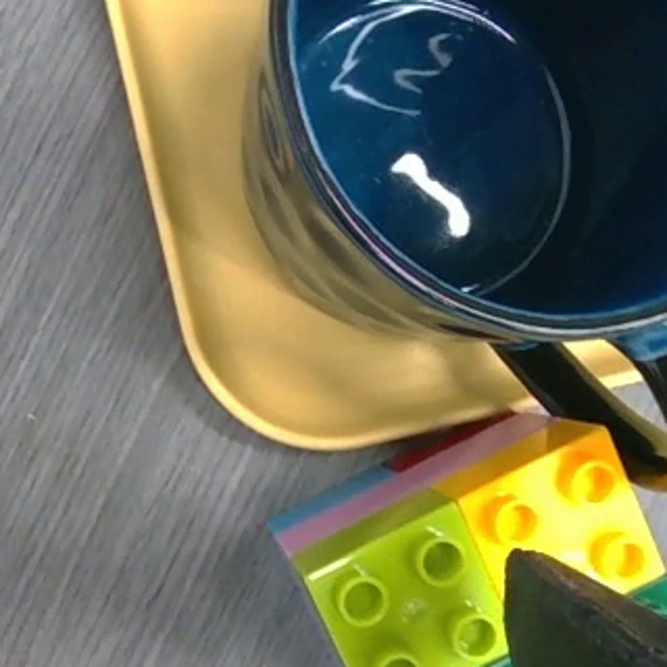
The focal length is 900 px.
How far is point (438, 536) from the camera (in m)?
0.163
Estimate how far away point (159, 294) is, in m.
0.212
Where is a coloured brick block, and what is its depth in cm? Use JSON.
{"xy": [405, 595], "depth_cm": 16.7}
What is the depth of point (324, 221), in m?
0.135
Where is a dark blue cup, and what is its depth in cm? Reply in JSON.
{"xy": [538, 130], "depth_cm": 21.0}
